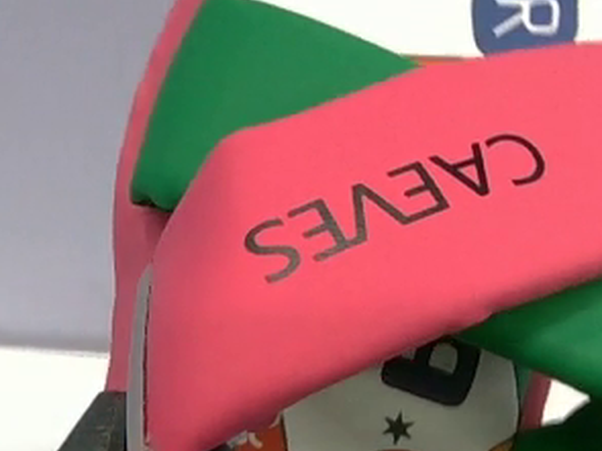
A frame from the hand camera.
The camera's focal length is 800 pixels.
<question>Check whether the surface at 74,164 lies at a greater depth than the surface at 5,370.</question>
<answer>no</answer>
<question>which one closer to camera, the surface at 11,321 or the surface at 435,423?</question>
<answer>the surface at 435,423</answer>
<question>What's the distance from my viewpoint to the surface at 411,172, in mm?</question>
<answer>roughly 120 mm</answer>
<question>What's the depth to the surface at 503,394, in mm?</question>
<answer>roughly 158 mm</answer>
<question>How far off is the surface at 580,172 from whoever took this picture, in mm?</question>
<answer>roughly 125 mm</answer>
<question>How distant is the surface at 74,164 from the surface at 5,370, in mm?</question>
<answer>roughly 241 mm</answer>
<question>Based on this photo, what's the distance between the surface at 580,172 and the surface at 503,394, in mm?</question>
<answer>roughly 52 mm</answer>
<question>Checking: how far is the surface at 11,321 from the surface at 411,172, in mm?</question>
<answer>roughly 677 mm</answer>
